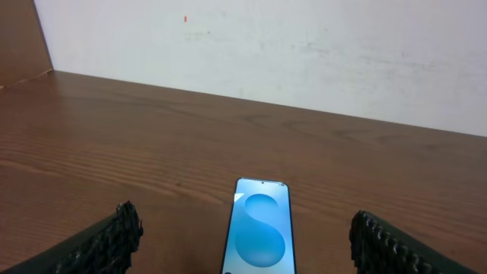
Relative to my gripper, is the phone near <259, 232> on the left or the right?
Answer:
right
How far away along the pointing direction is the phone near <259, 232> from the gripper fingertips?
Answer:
about 134 mm
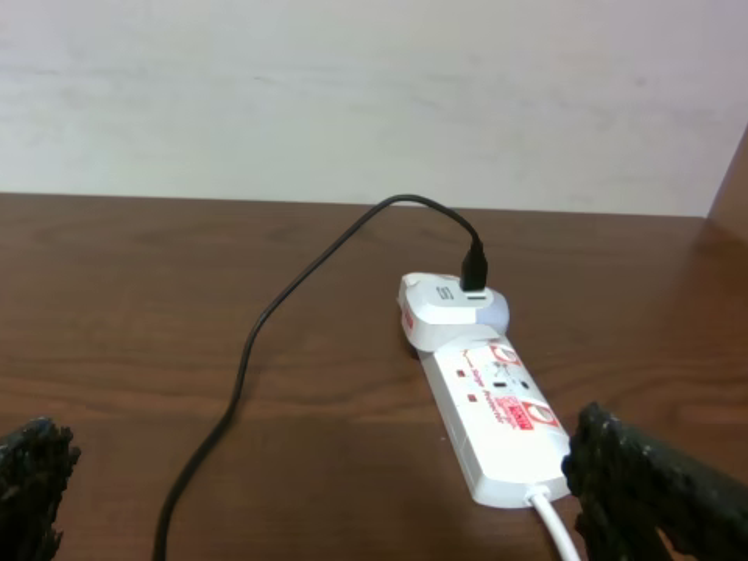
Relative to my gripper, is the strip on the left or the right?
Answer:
right
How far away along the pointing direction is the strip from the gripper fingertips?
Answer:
about 174 mm
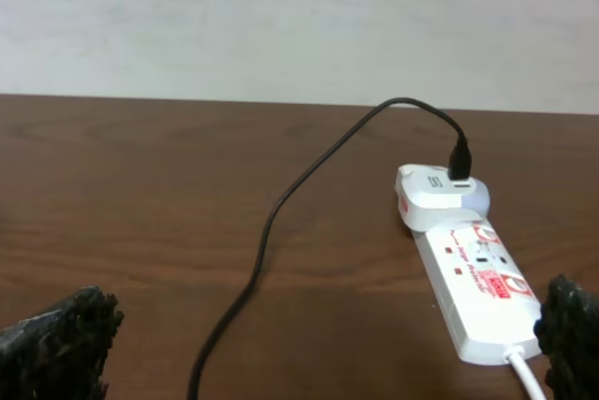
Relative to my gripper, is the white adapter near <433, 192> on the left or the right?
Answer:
right
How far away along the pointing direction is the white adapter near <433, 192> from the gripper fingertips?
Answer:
about 231 mm
